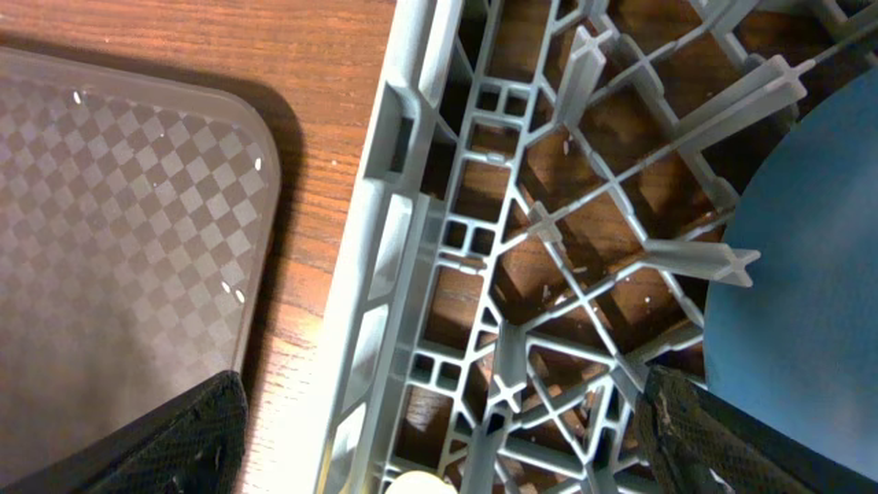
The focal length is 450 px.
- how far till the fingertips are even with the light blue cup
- about 33 mm
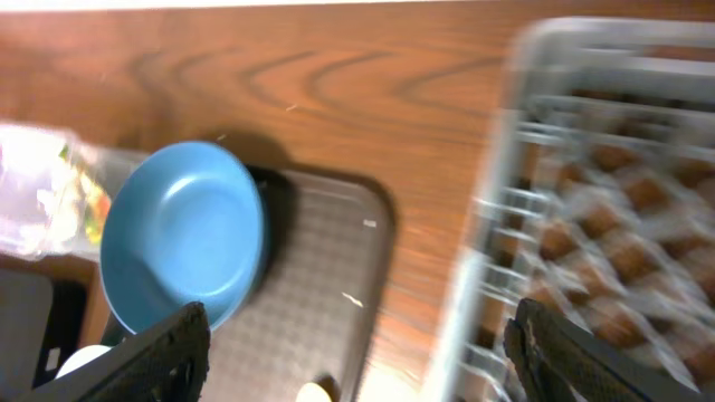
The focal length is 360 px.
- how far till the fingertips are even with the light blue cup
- about 292 mm
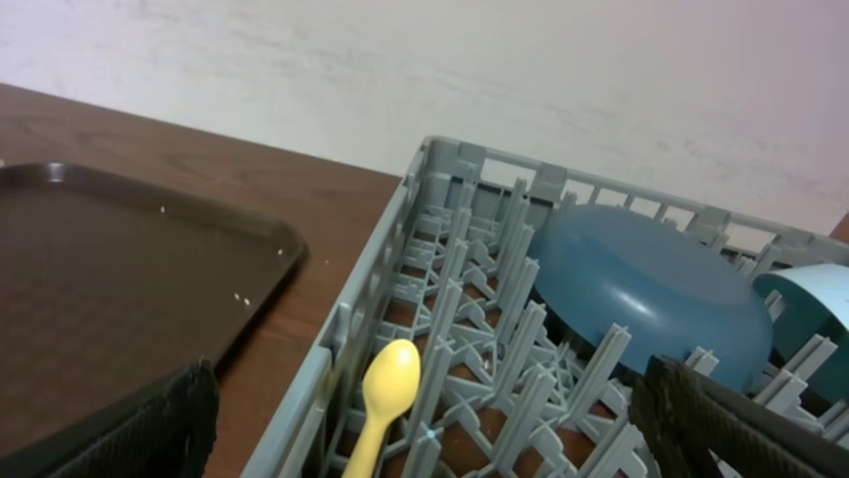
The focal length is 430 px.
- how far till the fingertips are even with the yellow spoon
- about 123 mm
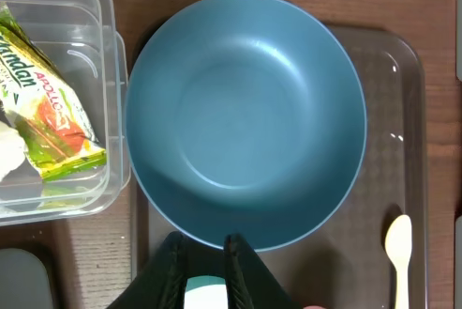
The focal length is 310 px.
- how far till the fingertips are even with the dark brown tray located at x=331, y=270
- about 146 mm
